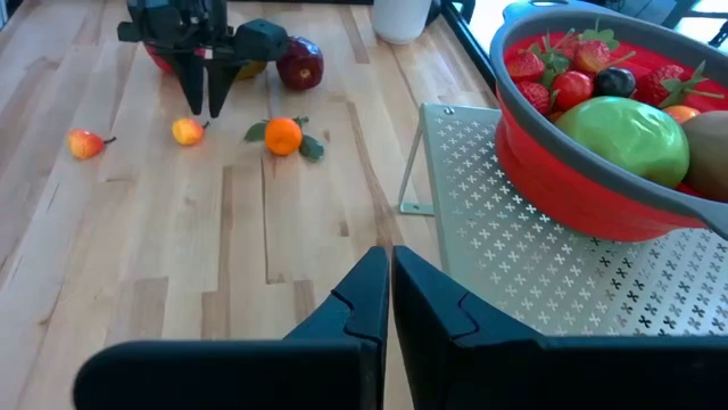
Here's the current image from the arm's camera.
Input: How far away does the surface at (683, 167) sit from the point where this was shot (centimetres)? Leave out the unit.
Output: 21.0
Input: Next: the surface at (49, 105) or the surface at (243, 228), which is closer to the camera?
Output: surface at (243, 228)
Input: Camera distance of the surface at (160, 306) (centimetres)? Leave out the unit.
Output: 32.2
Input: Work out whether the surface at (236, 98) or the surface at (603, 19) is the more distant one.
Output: surface at (236, 98)
